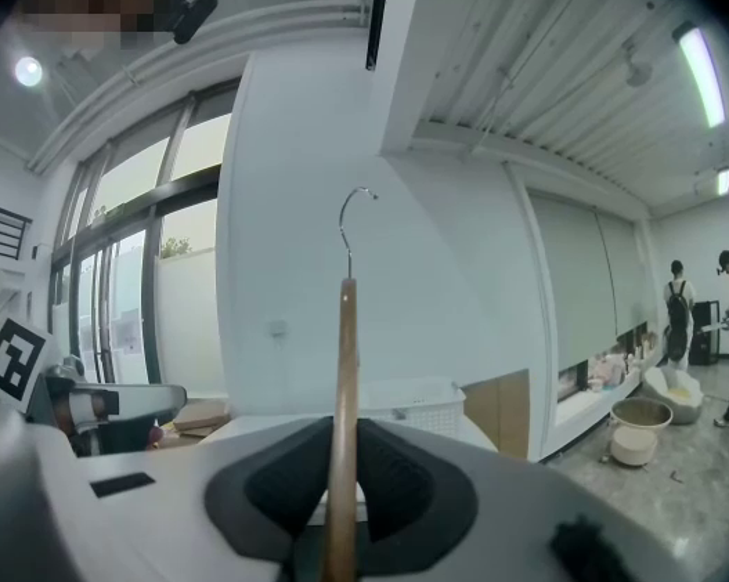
Pick the nearer of the container @ (x=423, y=411) and the surface at (x=397, y=196). Answer in JSON. Answer: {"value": "container @ (x=423, y=411)"}
Which one is closer up, the surface at (x=197, y=315) or the surface at (x=256, y=291)? Answer in JSON. Answer: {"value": "surface at (x=256, y=291)"}
Depth estimate for the surface at (x=328, y=250), please. Report lengths in m. Answer in JSON. Answer: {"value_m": 1.28}
Let me know the depth of the surface at (x=172, y=172). Report lengths in m. Answer in JSON. Answer: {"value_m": 1.64}
Find out if the surface at (x=199, y=398) is farther than 3 metres from the camera
Answer in JSON. Answer: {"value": false}
Range to the surface at (x=306, y=119) in m? Answer in JSON. Answer: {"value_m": 1.46}
